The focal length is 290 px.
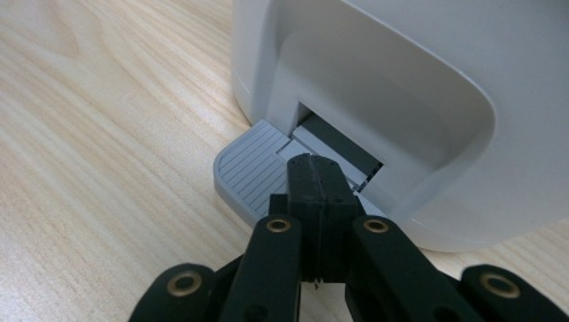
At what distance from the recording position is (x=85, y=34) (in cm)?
15.8

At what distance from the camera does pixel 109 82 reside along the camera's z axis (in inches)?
5.58

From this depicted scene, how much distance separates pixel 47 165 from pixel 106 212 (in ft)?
0.104

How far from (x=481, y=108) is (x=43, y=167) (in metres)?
0.144

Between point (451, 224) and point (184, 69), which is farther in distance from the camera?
point (184, 69)

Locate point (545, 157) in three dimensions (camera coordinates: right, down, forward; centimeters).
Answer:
(6.0, -0.1, 6.6)

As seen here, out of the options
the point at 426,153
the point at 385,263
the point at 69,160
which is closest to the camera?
the point at 385,263

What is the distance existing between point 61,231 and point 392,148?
116 mm

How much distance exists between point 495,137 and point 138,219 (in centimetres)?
11.3

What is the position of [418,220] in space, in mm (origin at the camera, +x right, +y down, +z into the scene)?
(47, 21, 102)

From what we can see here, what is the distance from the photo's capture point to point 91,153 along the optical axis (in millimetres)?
117

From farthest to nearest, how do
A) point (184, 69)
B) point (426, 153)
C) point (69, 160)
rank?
point (184, 69) → point (69, 160) → point (426, 153)

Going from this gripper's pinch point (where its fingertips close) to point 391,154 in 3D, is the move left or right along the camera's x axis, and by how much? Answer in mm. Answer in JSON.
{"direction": "right", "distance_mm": 28}

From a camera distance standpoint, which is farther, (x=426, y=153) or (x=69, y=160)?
(x=69, y=160)

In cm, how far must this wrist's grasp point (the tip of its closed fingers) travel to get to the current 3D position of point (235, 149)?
3.1

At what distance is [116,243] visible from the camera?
0.099 metres

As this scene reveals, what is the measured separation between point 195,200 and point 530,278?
148 millimetres

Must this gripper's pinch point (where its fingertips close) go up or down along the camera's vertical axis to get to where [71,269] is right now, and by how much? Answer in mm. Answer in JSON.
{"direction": "down", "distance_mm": 26}

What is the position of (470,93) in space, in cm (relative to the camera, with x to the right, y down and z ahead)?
(4.2, -1.6, 6.6)

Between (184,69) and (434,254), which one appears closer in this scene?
(434,254)

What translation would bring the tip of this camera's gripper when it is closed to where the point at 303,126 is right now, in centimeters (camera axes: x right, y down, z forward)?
(0.0, -2.3, 1.4)

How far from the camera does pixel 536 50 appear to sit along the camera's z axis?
0.054m

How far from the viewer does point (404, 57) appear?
0.232 feet

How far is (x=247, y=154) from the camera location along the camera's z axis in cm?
11.7

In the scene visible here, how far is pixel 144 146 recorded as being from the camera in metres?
0.124

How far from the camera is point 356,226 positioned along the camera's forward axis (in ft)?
0.222
